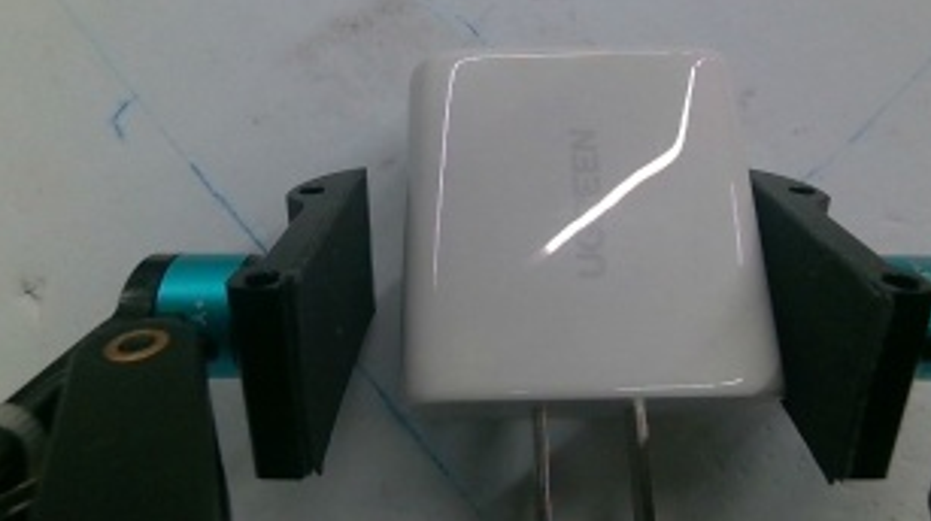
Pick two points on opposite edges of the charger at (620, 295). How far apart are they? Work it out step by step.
Actual size: about 4.3 cm
Edges: (407, 295), (765, 295)
Size in pixels = 765 - 407 = 358 px
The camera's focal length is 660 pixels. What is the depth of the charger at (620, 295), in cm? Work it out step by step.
Distance from the camera = focal length * actual size / size in pixels = 660 * 4.3 / 358 = 7.9 cm
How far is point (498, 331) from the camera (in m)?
0.086
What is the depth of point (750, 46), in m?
0.127
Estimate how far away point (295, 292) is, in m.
0.068
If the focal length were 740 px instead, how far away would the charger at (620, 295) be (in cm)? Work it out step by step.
Distance from the camera = focal length * actual size / size in pixels = 740 * 4.3 / 358 = 8.9 cm
